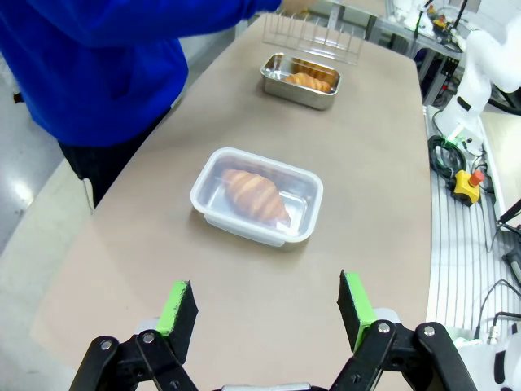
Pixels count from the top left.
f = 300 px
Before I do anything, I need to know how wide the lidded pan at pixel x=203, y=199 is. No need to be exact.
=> I'd estimate 13 centimetres.
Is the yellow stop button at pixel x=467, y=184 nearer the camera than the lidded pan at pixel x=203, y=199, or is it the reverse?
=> Going with the lidded pan.
